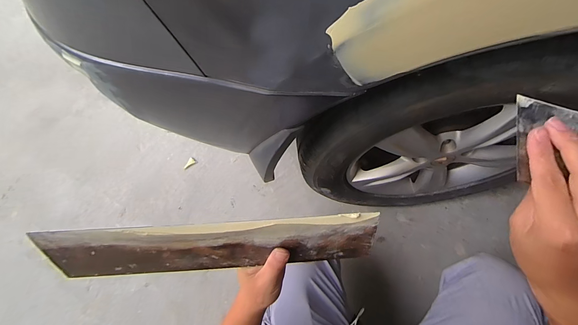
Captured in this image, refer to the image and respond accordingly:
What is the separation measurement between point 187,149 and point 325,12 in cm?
90.8

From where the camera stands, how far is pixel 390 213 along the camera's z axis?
97.0 centimetres

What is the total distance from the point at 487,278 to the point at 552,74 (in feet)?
1.299

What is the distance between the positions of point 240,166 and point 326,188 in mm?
415

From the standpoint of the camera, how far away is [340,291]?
2.047 feet

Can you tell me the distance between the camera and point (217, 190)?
1008 millimetres

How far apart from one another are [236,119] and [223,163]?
0.633 m

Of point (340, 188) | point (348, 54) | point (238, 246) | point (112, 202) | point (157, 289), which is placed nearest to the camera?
point (348, 54)

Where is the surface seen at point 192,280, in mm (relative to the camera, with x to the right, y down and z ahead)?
(-306, 372, 897)

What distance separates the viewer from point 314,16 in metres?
0.265

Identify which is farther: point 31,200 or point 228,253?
point 31,200

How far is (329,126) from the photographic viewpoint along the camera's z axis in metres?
0.530

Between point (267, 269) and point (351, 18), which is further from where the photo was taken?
point (267, 269)

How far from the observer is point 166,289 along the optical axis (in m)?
0.886

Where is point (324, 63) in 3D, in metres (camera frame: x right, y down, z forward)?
(0.039, -0.107, 0.306)

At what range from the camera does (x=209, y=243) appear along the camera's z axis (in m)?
0.317

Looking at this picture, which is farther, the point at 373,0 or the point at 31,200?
the point at 31,200

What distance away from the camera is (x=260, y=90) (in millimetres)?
361

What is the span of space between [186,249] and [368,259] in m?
0.744

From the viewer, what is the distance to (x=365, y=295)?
879 millimetres

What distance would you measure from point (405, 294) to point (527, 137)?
758 millimetres

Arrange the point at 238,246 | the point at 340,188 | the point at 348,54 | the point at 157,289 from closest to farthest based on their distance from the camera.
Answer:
the point at 348,54
the point at 238,246
the point at 340,188
the point at 157,289

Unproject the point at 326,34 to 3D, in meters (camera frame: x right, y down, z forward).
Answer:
(0.037, -0.124, 0.276)
